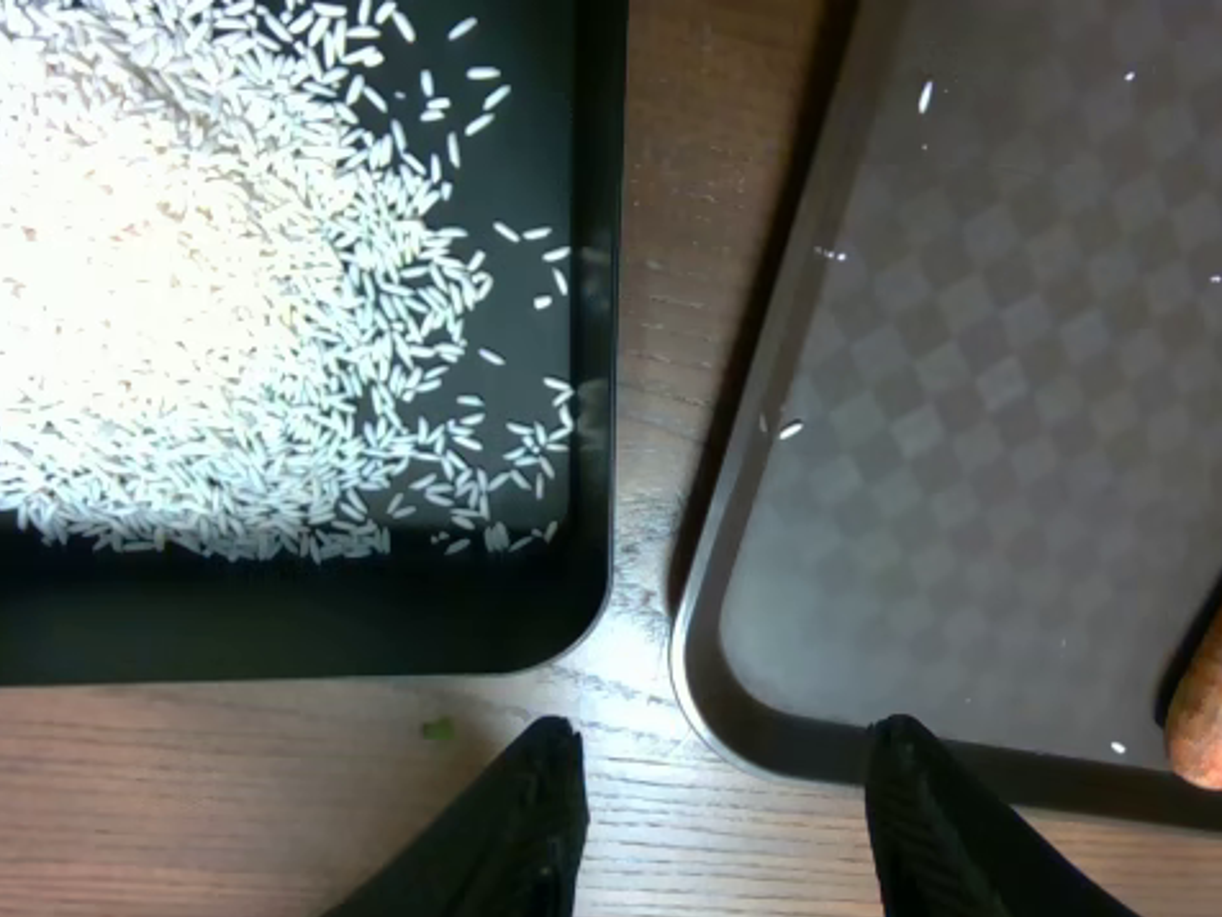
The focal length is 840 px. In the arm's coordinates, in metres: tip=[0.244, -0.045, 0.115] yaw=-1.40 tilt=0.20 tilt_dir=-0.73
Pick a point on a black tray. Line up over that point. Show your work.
Black tray: pixel (11, 615)
Spot straight below the gripper: (634, 433)
Gap right in the picture ≈ -0.146 m
Gap up in the picture ≈ -0.033 m
Picture right, in the arm's axes = (cos(yaw), sin(yaw)) = (cos(-1.40), sin(-1.40)) = (0.170, -0.985)
Picture up, in the arm's axes = (-sin(yaw), cos(yaw)) = (0.985, 0.170)
Move = gap right × picture right + gap up × picture up = -0.146 × (0.170, -0.985) + (-0.033) × (0.985, 0.170) = (-0.057, 0.138) m
Target = tip + move = (0.244, -0.045) + (-0.057, 0.138) = (0.187, 0.093) m
Length of the move = √((-0.057)² + 0.138²) = 0.149 m
Already lined up (within 0.02 m)? 0.149 ≥ 0.02, so no
